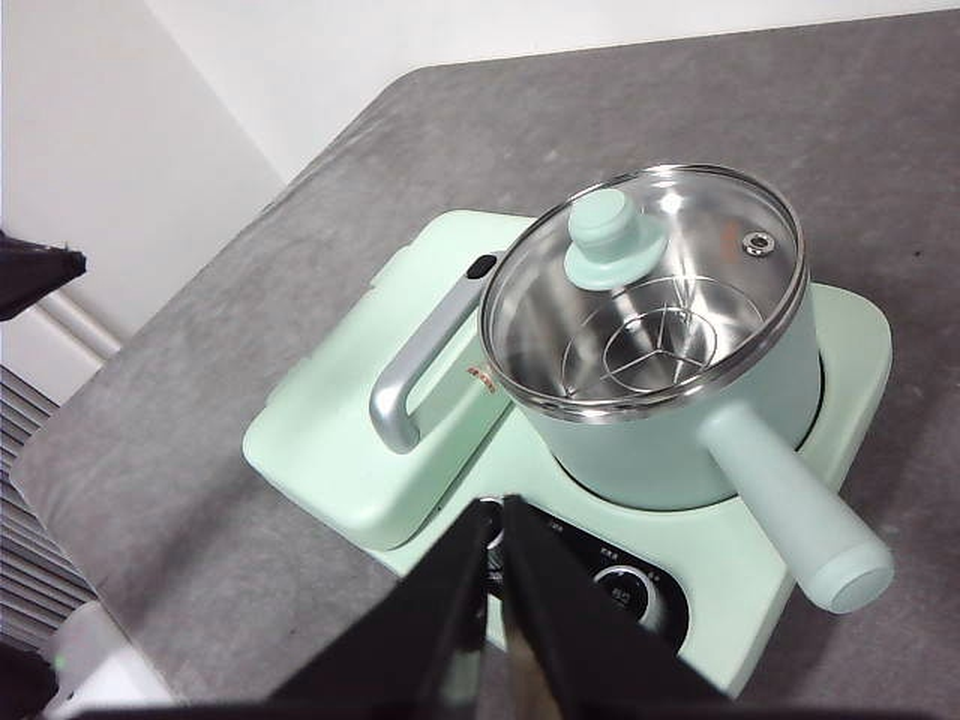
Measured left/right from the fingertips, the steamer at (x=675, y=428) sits eight centimetres to the right.
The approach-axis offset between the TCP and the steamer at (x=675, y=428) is fifteen centimetres.
